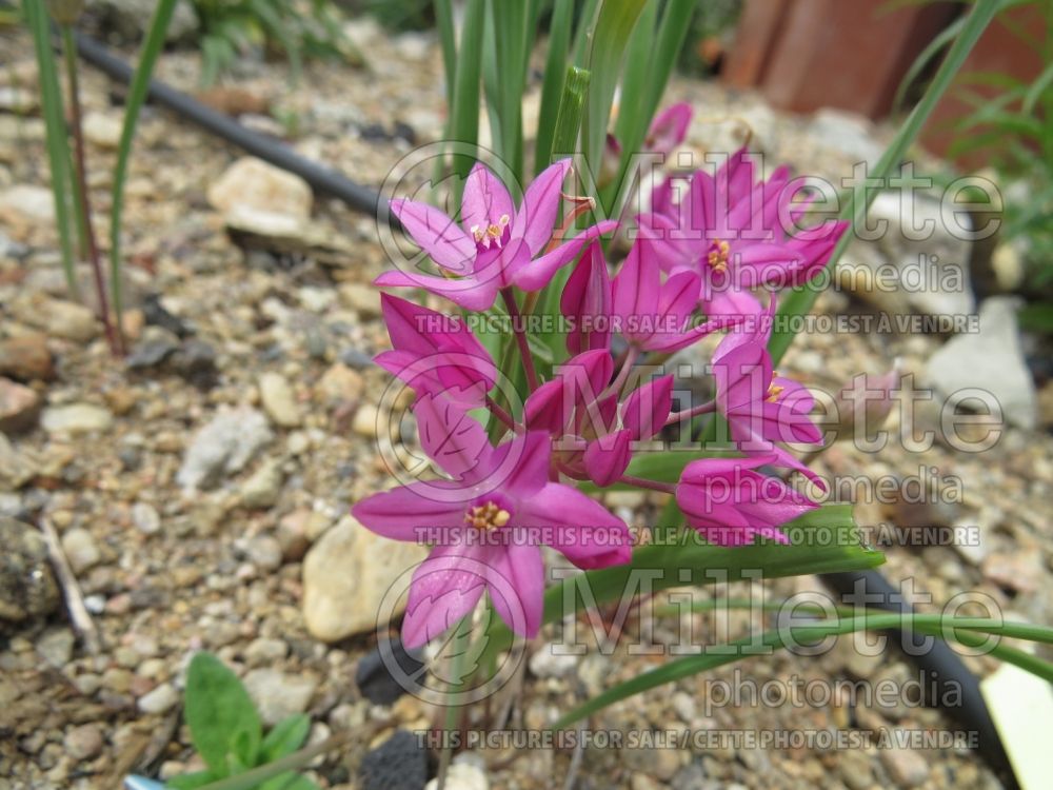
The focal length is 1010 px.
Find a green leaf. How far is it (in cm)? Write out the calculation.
Location: (698, 558)
Edge pixels: (493, 618), (856, 536)
Apparent span = sqrt((856 - 493)**2 + (618 - 536)**2) = 372 px
Real span ~ 4.7 cm
Distance = focal length * real span / apparent span = 1010 * 4.7 / 372 = 12.8 cm
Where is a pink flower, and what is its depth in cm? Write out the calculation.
Location: (487, 526)
Edge pixels: (358, 502), (630, 555)
Apparent span = sqrt((630 - 358)**2 + (555 - 502)**2) = 277 px
Real span ~ 3.1 cm
Distance = focal length * real span / apparent span = 1010 * 3.1 / 277 = 11.3 cm
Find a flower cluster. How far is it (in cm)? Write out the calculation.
Location: (593, 380)
Edge pixels: (403, 637), (787, 174)
Apparent span = sqrt((787 - 403)**2 + (637 - 174)**2) = 602 px
Real span ~ 6.9 cm
Distance = focal length * real span / apparent span = 1010 * 6.9 / 602 = 11.6 cm
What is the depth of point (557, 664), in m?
0.176
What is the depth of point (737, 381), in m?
0.120
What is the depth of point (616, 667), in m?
0.179
